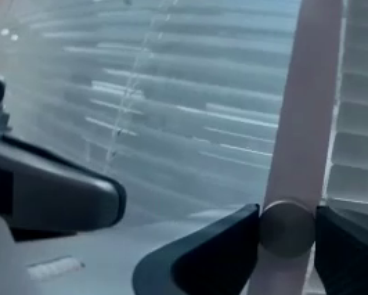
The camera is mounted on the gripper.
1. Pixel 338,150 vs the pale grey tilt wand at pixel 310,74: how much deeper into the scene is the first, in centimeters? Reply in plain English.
Seen from the camera, pixel 338,150 lies further off than the pale grey tilt wand at pixel 310,74 by about 3 cm.
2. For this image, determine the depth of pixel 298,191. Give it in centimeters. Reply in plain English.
The camera sees pixel 298,191 at a depth of 9 cm.
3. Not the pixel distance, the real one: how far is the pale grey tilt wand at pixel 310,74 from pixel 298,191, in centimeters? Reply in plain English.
The vector from the pale grey tilt wand at pixel 310,74 to pixel 298,191 has a length of 6 cm.
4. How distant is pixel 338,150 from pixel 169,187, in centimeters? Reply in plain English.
From pixel 169,187 to pixel 338,150 it is 13 cm.
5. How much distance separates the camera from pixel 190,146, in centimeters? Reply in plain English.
In this image, the depth of pixel 190,146 is roughly 17 cm.
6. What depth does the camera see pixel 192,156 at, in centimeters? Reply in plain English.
The range from the camera to pixel 192,156 is 17 cm.
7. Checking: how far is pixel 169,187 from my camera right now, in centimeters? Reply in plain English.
In camera coordinates, pixel 169,187 has a depth of 18 cm.
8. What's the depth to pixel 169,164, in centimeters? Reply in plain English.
Measured from the camera, pixel 169,164 is 18 cm away.
